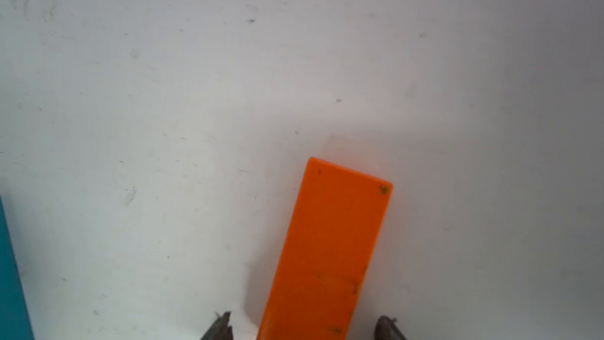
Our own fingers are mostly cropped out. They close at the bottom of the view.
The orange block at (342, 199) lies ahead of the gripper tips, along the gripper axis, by 9mm.
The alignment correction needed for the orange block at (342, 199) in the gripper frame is 10mm right and 48mm up.
